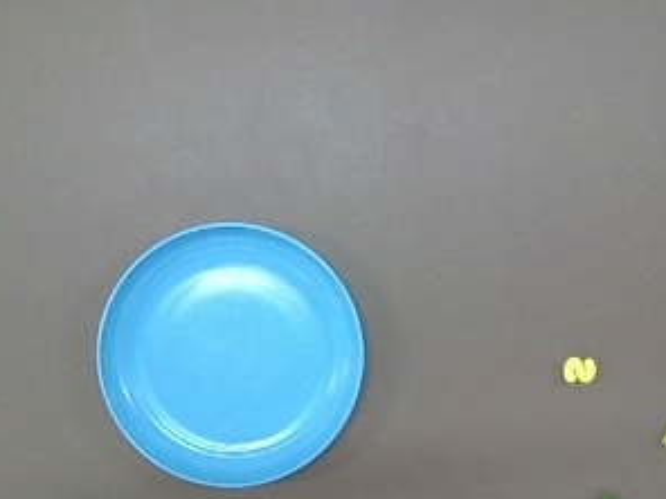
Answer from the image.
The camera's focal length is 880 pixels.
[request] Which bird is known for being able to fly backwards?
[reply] The hummingbird
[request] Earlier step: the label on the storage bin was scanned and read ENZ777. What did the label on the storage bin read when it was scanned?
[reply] ENZ777
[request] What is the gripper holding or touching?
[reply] Nothing that can be seen
[request] What is the depth value of the blue plate @ x=228, y=356?
[reply] 66.5 cm.
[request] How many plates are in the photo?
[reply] Just one
[request] Pixel x=586, y=441 is how far from the camera?
[reply] 67.2 cm.
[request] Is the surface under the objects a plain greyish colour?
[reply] Yes, the surface is a plain greyish colour.
